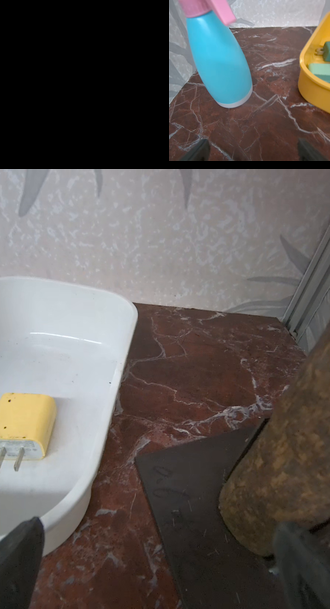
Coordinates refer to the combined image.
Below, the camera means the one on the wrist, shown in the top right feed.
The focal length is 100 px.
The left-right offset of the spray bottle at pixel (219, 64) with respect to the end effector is 4 cm to the left.
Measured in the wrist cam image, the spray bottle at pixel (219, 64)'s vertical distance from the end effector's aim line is 6 cm up.
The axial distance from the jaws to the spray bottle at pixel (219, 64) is 6 cm.
